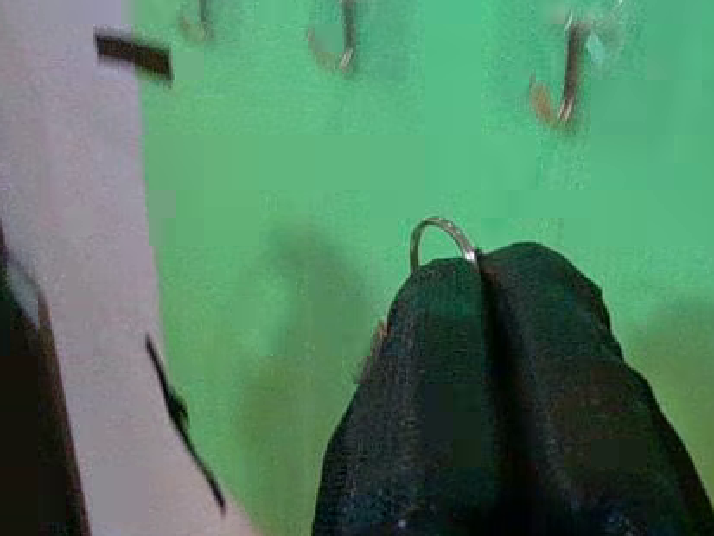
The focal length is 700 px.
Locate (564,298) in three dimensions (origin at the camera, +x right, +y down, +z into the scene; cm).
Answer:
(2.3, 0.3, 7.8)

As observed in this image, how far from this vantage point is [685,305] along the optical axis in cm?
15.1

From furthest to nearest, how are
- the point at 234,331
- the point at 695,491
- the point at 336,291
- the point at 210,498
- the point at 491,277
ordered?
1. the point at 210,498
2. the point at 234,331
3. the point at 336,291
4. the point at 491,277
5. the point at 695,491

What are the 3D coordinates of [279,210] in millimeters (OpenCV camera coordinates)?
(-32, -24, 291)

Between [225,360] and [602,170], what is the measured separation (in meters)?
0.272

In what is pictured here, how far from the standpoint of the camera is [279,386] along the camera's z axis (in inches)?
13.37

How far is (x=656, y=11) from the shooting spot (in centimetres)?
13.6

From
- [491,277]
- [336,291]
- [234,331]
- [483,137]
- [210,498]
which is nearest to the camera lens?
[491,277]

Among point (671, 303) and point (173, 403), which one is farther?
point (173, 403)

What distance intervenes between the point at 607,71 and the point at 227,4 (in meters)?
0.178

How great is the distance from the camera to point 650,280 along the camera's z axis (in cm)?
15.5

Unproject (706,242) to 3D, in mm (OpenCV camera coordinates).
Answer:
(74, -5, 142)

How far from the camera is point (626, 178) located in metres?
0.154

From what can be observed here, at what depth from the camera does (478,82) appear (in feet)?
0.596

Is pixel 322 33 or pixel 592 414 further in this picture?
pixel 322 33

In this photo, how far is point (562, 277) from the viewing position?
0.084 metres

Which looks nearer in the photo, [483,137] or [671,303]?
[671,303]

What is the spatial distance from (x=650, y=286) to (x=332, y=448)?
11.2 cm

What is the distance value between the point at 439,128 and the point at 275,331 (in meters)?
0.157

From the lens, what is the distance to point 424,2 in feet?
0.621

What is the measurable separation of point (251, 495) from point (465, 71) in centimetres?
30.5

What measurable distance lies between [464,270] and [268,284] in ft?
0.780

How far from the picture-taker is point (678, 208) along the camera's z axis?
145 mm
